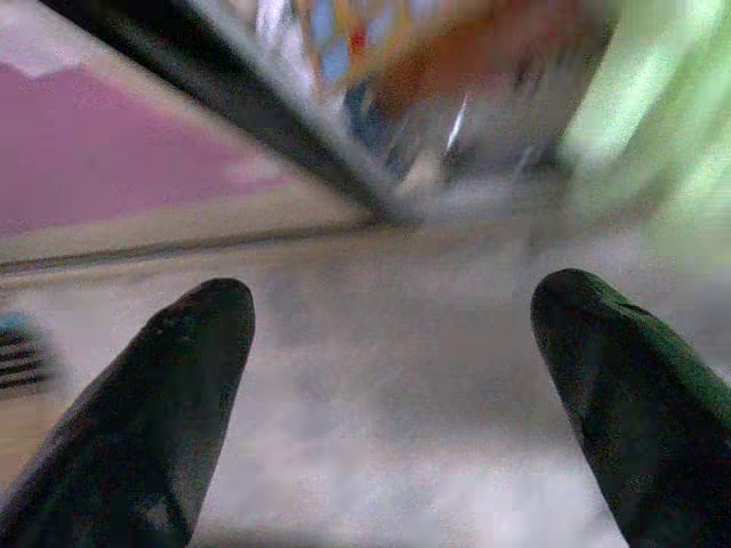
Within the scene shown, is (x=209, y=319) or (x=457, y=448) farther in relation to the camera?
(x=457, y=448)

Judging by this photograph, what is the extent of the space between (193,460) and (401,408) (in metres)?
0.592

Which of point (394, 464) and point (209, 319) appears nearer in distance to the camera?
point (209, 319)

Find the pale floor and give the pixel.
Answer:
(376, 376)

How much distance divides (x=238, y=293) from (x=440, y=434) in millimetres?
581

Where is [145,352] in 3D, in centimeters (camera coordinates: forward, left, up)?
(6.7, 3.2, -1.1)

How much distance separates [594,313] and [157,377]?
0.228 feet

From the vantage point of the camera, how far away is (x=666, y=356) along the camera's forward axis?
6.4cm

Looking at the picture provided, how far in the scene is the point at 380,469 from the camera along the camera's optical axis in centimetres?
64.9

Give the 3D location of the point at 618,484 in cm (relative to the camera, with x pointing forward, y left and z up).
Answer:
(7.0, -3.8, -3.2)

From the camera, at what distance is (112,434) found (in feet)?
0.184

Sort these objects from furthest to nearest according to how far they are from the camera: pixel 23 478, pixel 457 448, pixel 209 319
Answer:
pixel 457 448, pixel 209 319, pixel 23 478

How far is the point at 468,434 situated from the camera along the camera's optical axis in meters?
0.608

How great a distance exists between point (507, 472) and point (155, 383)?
2.035 feet

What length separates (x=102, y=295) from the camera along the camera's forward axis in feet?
2.761

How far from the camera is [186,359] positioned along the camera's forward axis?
6.8cm

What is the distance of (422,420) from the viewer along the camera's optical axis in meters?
0.627

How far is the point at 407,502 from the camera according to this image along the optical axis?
0.638m
